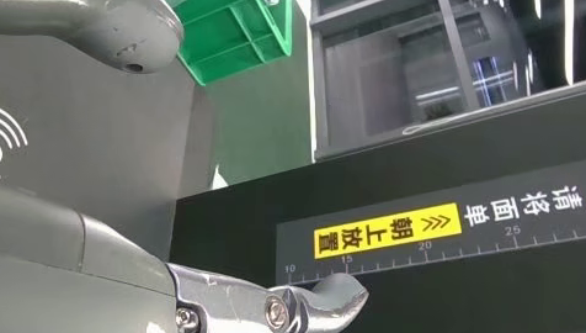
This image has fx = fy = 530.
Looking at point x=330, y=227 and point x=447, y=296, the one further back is point x=330, y=227.
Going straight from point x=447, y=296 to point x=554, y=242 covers 2 inches.
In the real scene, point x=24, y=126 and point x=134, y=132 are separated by 4 inches, point to point.
